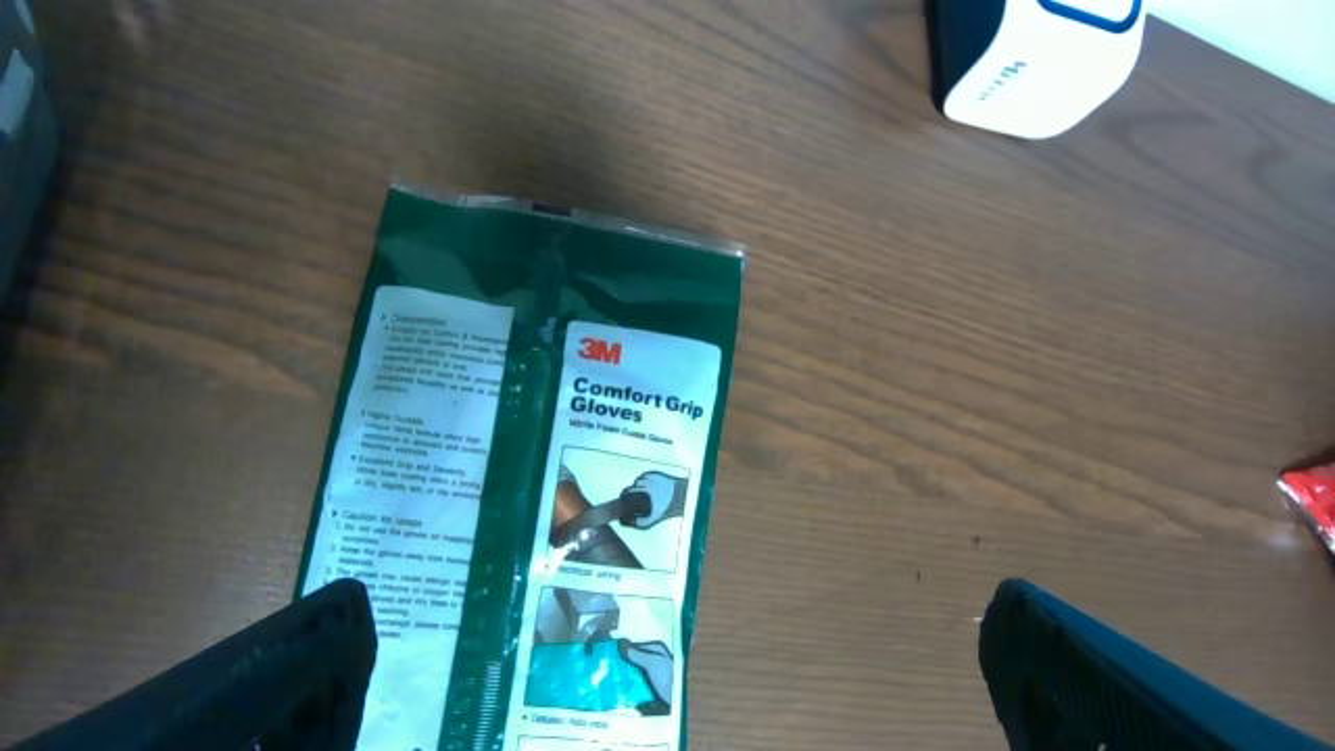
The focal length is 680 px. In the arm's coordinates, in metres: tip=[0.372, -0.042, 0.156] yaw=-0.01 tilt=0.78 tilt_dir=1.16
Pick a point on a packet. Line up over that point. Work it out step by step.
Packet: at (516, 493)
Spot straight below the gripper: (510, 575)
Error right in the image ≈ 0.000 m
Error up in the image ≈ 0.027 m
Image right, in the arm's axes = (cos(yaw), sin(yaw)) = (cos(-0.01), sin(-0.01)) = (1.000, -0.010)
Image up, in the arm's axes = (-sin(yaw), cos(yaw)) = (0.010, 1.000)
Move = error right * image right + error up * image up = 0.000 * (1.000, -0.010) + 0.027 * (0.010, 1.000) = (0.000, 0.027) m
Goal = tip + move = (0.372, -0.042) + (0.000, 0.027) = (0.372, -0.015) m
Length of the move = sqrt(0.000^2 + 0.027^2) = 0.027 m
Lined up before the move (within 0.02 m)? 0.027 >= 0.02, so no
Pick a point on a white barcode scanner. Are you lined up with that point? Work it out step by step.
White barcode scanner: at (1031, 55)
Spot straight below the gripper: (510, 575)
Error right in the image ≈ 0.228 m
Error up in the image ≈ 0.246 m
Image right, in the arm's axes = (cos(yaw), sin(yaw)) = (cos(-0.01), sin(-0.01)) = (1.000, -0.010)
Image up, in the arm's axes = (-sin(yaw), cos(yaw)) = (0.010, 1.000)
Move = error right * image right + error up * image up = 0.228 * (1.000, -0.010) + 0.246 * (0.010, 1.000) = (0.230, 0.244) m
Goal = tip + move = (0.372, -0.042) + (0.230, 0.244) = (0.602, 0.202) m
Length of the move = sqrt(0.230^2 + 0.244^2) = 0.335 m
Lined up (within 0.02 m)? 0.335 >= 0.02, so no
